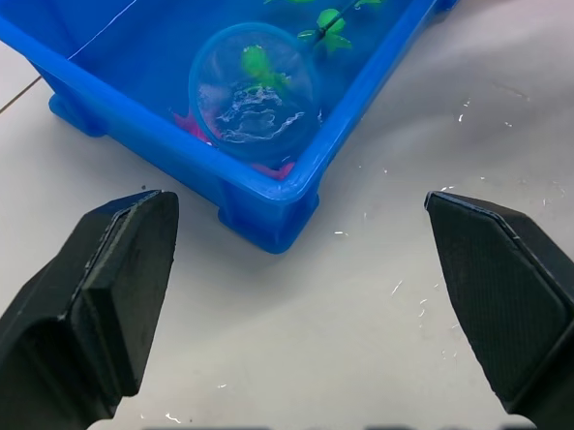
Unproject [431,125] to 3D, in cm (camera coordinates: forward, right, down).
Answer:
(27.2, 10.3, -6.4)

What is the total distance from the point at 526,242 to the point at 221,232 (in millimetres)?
186

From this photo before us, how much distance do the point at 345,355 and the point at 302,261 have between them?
58 mm

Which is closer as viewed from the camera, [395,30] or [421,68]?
[395,30]

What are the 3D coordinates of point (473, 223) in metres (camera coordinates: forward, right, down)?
(0.078, 0.038, 0.002)

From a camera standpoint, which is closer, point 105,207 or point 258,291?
point 105,207

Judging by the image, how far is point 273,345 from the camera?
0.210 metres

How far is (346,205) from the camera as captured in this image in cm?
24.4

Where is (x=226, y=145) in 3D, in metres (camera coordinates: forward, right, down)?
(0.219, -0.035, -0.040)

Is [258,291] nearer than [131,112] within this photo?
No

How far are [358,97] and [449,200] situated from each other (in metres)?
0.102

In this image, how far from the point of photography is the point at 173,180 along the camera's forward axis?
238mm

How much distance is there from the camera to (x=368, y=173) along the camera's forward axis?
0.253 metres

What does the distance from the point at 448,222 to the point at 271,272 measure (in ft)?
0.486

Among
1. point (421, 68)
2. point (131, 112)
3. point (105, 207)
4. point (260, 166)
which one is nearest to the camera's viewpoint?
point (105, 207)

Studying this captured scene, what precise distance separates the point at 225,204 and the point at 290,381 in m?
0.101

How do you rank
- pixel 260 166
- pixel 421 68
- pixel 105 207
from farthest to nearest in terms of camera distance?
pixel 421 68 > pixel 260 166 > pixel 105 207

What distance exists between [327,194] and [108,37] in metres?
0.186

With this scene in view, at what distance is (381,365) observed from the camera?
20.5cm

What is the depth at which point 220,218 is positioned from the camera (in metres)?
0.229

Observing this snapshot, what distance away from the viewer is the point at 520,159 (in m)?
0.262

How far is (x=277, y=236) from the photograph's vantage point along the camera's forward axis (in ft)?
0.714

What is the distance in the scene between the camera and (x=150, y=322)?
76 millimetres
